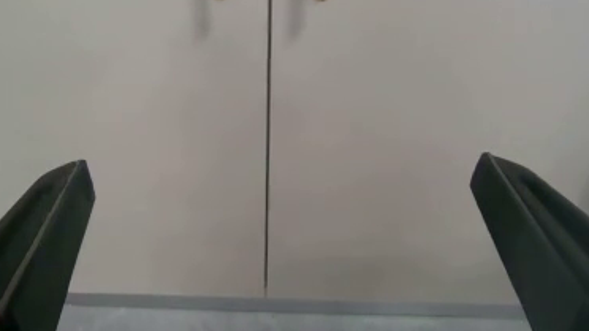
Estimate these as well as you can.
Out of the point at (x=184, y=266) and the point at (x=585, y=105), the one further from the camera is the point at (x=184, y=266).
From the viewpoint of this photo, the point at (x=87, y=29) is 17.3 inches away.
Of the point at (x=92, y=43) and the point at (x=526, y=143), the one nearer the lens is the point at (x=92, y=43).
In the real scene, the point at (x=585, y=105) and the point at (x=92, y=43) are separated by 18.3 inches, point to point.
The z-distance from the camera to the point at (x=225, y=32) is 17.7 inches.
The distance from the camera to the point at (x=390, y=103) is 20.0 inches.
